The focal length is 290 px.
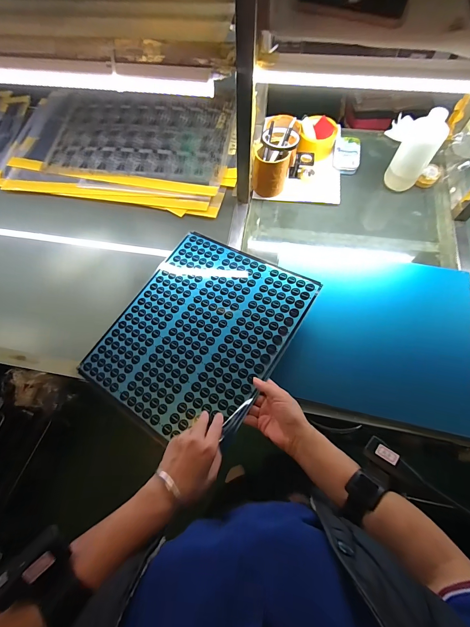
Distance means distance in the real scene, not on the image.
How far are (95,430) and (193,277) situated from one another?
3.176 ft

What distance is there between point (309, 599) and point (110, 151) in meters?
0.992

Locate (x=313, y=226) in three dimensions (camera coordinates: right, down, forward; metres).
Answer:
(0.195, -0.218, 0.751)

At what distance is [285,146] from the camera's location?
691mm

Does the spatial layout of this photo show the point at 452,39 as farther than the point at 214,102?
No

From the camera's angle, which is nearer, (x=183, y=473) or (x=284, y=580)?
(x=284, y=580)

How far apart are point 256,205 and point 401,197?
1.261ft

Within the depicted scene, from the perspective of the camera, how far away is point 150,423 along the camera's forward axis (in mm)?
515

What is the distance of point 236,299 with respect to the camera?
0.609 metres

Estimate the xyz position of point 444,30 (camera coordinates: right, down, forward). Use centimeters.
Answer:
(31.4, -42.5, 46.4)

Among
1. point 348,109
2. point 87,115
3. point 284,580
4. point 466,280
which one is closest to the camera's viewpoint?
point 284,580

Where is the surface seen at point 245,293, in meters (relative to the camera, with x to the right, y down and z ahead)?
(0.019, -0.041, 0.615)

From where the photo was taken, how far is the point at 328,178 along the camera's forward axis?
2.563 feet

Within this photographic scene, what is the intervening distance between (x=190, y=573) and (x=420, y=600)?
0.526 feet

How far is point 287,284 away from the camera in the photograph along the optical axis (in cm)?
60.9

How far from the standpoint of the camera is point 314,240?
0.718 m

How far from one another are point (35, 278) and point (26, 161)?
0.358 meters

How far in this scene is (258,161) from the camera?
27.22 inches

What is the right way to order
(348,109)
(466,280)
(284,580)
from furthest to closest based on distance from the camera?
(348,109), (466,280), (284,580)

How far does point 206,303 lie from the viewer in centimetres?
61.9

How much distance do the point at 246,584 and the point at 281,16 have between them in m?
0.733

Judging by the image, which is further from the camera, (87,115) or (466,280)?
(87,115)

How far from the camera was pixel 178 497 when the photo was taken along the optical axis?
0.358 metres
